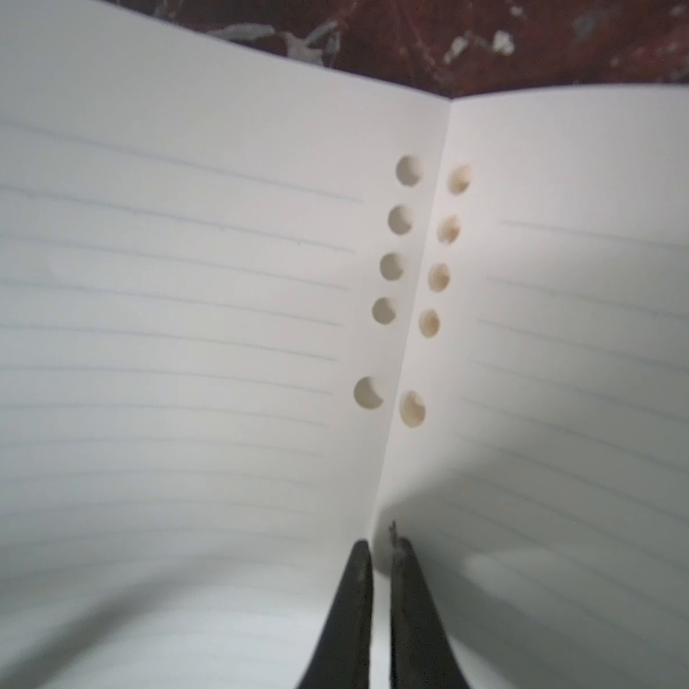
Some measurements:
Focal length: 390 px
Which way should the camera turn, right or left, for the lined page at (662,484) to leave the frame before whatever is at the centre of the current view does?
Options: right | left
left
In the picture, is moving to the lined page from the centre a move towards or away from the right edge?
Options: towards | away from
towards
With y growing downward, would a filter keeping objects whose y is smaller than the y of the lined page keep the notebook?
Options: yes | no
yes
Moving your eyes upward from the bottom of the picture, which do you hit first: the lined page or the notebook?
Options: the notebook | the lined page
the lined page
